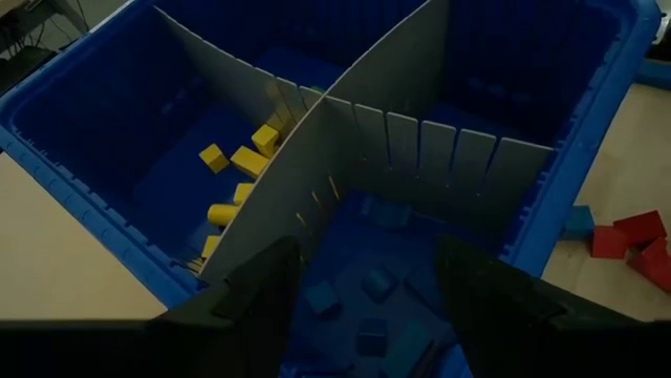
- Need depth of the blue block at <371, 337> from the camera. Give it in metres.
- 0.367 metres, roughly.
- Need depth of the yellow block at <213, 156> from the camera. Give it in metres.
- 0.527 metres, roughly.
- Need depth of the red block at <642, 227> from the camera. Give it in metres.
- 0.366 metres, roughly.
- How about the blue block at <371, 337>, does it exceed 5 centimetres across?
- no
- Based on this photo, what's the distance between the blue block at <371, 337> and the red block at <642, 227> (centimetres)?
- approx 31.9 centimetres
